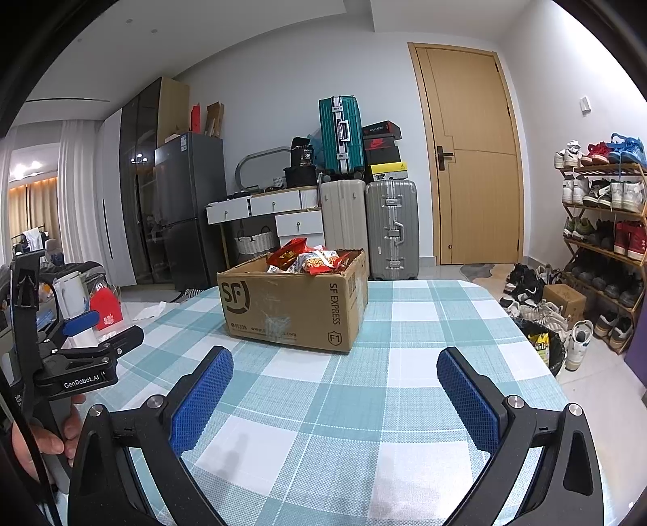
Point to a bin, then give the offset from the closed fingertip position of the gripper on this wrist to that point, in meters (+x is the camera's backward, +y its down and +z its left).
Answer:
[542, 344], offset (-0.368, 0.144, -0.582)

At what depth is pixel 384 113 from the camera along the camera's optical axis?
82.44 inches

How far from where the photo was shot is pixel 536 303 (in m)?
1.283

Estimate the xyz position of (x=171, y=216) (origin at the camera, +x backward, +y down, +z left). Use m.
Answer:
(-2.143, -0.669, 1.718)

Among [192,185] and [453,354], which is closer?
[453,354]

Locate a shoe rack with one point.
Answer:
[602,242]

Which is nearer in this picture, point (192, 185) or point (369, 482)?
point (369, 482)

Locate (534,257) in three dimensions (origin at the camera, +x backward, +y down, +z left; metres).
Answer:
(-2.146, -0.263, -2.285)

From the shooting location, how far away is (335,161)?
1.766 metres

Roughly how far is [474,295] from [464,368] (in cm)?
47.3

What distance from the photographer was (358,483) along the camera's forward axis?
0.156 metres

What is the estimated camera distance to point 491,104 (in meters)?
1.878

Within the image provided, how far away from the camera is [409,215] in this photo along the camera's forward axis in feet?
5.768

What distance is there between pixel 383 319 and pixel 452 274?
6.699ft

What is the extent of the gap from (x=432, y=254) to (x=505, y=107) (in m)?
2.102

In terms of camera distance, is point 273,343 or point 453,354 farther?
point 273,343

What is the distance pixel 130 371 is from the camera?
0.914 feet

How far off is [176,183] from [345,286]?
2.545 m

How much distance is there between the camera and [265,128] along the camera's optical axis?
89.13 inches
